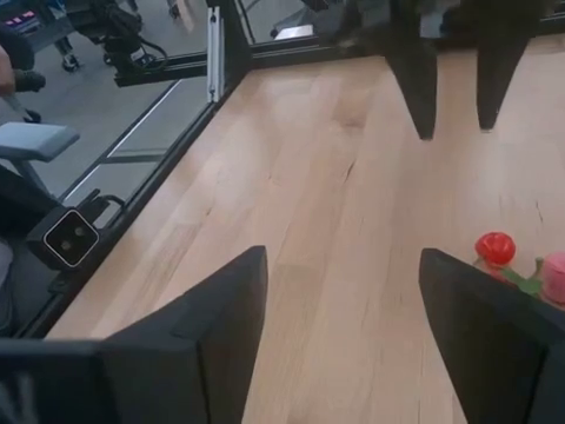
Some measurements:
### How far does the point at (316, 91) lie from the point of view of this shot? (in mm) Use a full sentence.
The camera is separated from the point at (316, 91) by 561 millimeters.

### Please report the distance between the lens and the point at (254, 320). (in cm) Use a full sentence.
Measured from the camera, the point at (254, 320) is 9.1 centimeters away.

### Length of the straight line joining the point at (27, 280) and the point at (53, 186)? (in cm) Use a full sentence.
The point at (27, 280) and the point at (53, 186) are 190.1 centimeters apart.

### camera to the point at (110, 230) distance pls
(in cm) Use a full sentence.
In this image, the depth of the point at (110, 230) is roughly 42.1 centimeters.

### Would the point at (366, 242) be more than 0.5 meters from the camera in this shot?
no

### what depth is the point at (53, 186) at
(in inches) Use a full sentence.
The camera sees the point at (53, 186) at a depth of 97.7 inches.

